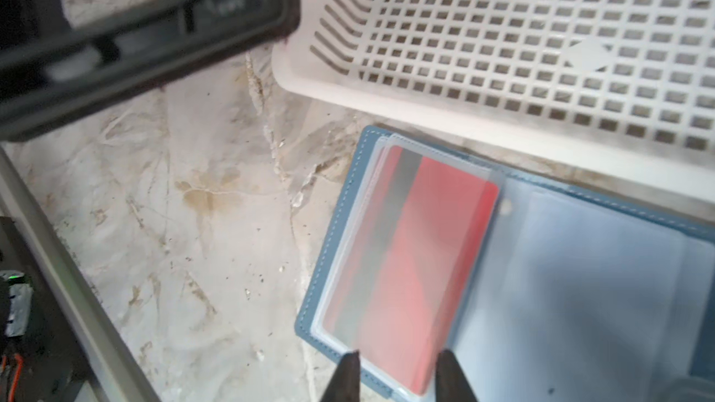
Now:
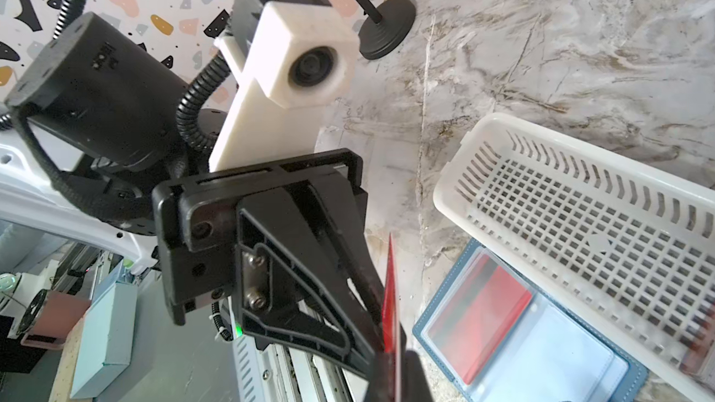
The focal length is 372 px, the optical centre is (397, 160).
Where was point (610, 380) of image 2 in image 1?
[696, 282]
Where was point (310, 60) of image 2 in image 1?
out of view
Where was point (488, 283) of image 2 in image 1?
[412, 193]
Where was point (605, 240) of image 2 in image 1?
[599, 47]
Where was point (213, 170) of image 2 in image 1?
out of view
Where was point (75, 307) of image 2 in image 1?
out of view
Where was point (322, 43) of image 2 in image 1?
out of view
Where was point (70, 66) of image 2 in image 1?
moved
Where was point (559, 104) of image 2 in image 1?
out of view
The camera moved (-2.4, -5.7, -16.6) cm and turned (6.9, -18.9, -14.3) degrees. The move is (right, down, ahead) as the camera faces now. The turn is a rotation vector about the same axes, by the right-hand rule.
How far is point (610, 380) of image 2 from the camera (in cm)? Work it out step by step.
Match in image 1: (696, 282)
Lens distortion: small, but non-square pixels can throw off triangulation
Depth by eye ≈ 24.5 cm
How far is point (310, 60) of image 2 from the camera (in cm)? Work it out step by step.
Match in image 1: out of view, so can't triangulate
Depth by eye ≈ 13.7 cm
